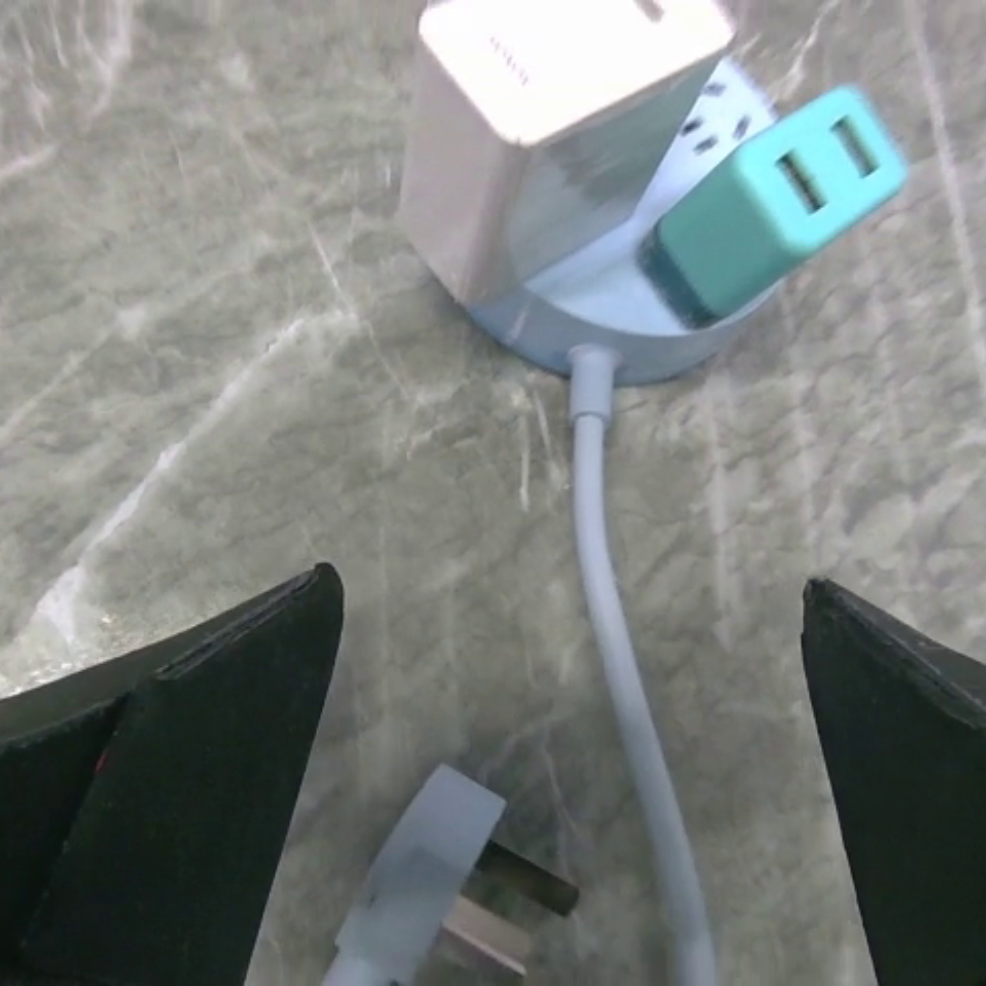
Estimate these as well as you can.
Does nudging the round socket hub toward the left edge of the picture mean closing in on the blurred teal adapter at (779, 196) sideways? -> No.
Considering only the white adapter at (563, 124) and the round socket hub, is the white adapter at (563, 124) in the foreground or the background? -> The foreground.
Which is safer from a crop that removes the bottom part of the photo, the round socket hub or the white adapter at (563, 124)? -> The white adapter.
Measuring how far the blurred teal adapter at (779, 196) is from the round socket hub, with the tape's end hooked on the round socket hub, which way does the tape run across the photo: right or left? -> Right.
If the white adapter at (563, 124) gets picked up only if it is not farther from the camera than the round socket hub, does the white adapter at (563, 124) get picked up? -> Yes.
